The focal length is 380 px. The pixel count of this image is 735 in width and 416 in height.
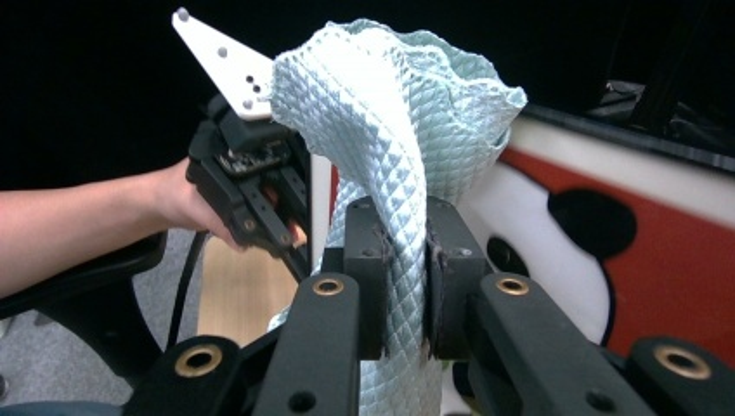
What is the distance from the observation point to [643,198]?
83 millimetres

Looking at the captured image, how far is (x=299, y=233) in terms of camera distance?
0.263m

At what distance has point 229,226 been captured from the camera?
0.735 ft

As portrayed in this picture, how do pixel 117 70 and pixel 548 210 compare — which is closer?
pixel 548 210

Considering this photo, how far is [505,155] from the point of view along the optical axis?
8.9 centimetres

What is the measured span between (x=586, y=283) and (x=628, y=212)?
23mm

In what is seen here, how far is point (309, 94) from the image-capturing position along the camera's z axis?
0.276 feet

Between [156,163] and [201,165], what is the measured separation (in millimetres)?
1100

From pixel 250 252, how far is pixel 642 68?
59.72 inches

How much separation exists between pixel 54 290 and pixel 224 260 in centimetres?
15.9

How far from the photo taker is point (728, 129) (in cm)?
119.7

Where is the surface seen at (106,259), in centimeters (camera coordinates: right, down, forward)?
(-23.7, 4.7, 34.1)

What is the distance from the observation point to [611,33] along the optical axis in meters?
1.138

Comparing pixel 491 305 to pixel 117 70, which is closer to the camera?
pixel 491 305

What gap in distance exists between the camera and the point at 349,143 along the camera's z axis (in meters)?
0.087

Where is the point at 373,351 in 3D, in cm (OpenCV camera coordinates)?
(0.2, 3.0, 8.0)

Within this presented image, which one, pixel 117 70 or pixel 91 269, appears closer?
pixel 91 269

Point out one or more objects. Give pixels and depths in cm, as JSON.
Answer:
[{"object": "cloth", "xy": [394, 130], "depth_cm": 8.1}]
